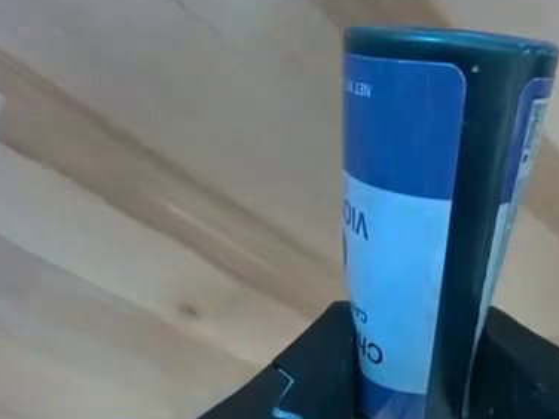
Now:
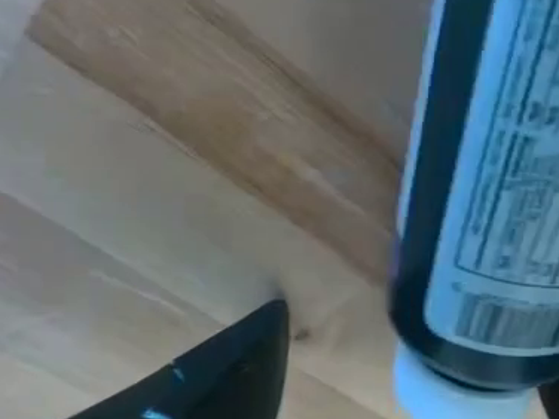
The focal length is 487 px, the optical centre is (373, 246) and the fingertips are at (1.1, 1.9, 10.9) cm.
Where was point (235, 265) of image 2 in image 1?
[137, 265]
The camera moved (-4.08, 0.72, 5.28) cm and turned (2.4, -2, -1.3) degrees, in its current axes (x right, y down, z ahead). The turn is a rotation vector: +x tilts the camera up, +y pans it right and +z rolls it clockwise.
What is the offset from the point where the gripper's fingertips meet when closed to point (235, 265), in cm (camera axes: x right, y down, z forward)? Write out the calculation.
Match in image 1: (137, 265)
Lens distortion: small
Corrected for the turn = (137, 265) rotated by (-2.4, 2, 1.3) degrees = (157, 280)
Parallax in x = 157 − 235 = -78 px
Pixels from centre = 157 − 373 = -216 px
Depth = (focal length × move right − pixels from centre × move ahead) / parallax = (487 × (-4.08) − (-216) × 5.28) / (-78) = (-1986.96 − (-1140.48)) / (-78) = -846.48 / (-78) = 10.9 cm
Right of the camera = (x − centre x) × depth / focal length = (235 − 373) × 10.9 / 487 = -3.1 cm
Down from the camera = (y − centre y) × depth / focal length = (265 − 246) × 10.9 / 487 = 0.4 cm
Offset = (right, down, depth) − fingertips = (-3.1, 0.4, 10.9) − (1.1, 1.9, 10.9) = (-4.2, -1.5, 0.0) cm
Between the fingers? maybe
